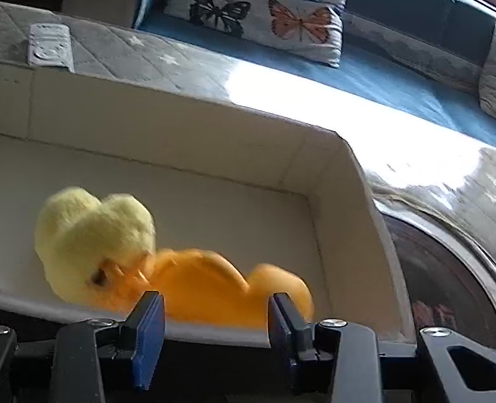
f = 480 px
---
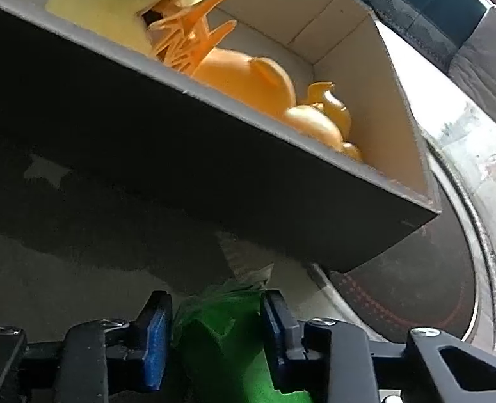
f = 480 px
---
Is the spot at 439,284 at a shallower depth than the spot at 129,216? no
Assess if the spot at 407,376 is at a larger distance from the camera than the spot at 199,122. no
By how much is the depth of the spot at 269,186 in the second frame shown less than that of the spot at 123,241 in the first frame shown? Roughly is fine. 3cm
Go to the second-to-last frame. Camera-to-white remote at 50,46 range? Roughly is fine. 44cm
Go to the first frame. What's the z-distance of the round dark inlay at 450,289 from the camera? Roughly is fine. 40cm
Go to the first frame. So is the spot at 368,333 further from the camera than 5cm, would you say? yes
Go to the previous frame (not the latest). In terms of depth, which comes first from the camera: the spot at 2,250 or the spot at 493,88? the spot at 2,250
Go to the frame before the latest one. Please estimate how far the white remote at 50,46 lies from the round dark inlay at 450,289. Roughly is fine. 46cm
